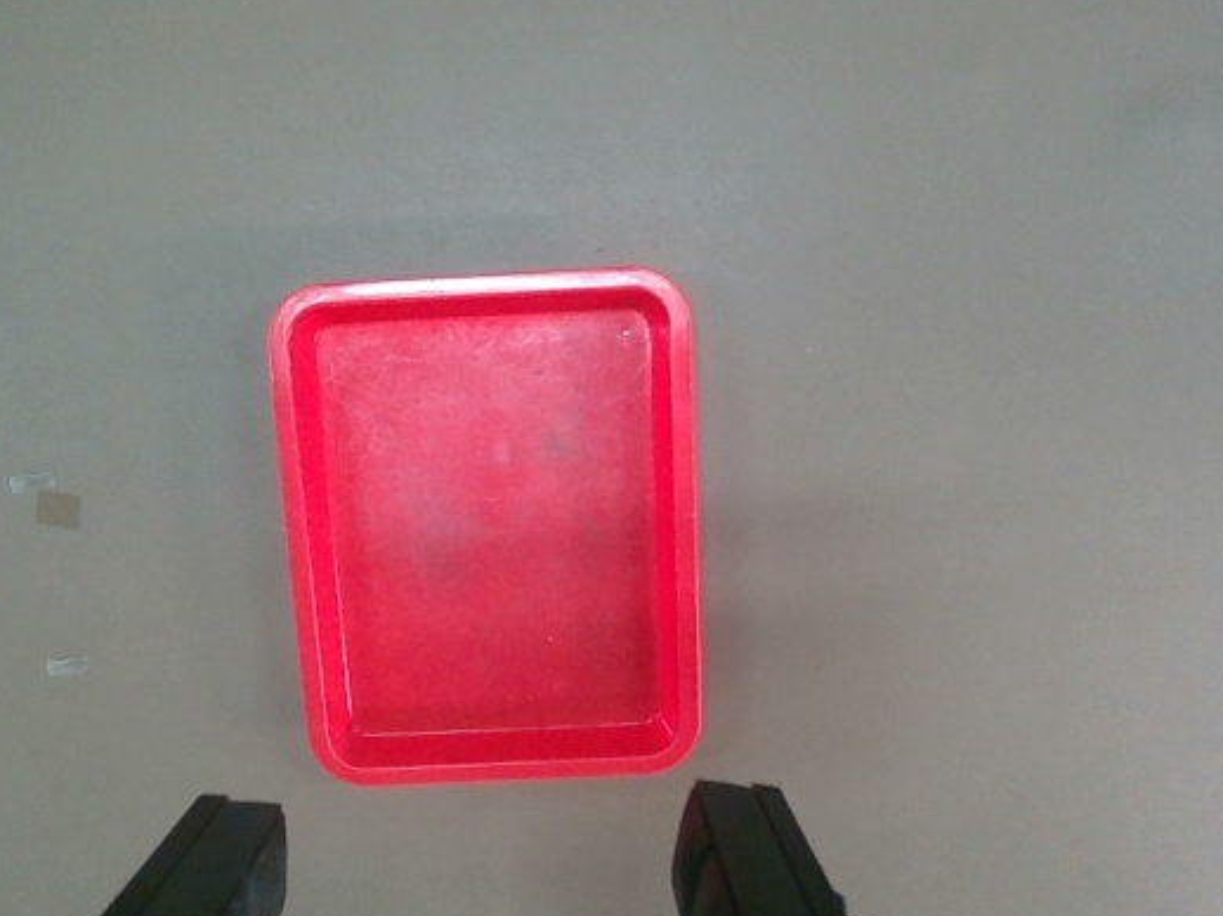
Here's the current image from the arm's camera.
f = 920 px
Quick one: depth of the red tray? Approx. 60.4 cm
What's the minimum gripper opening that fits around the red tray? Approx. 26.3 cm
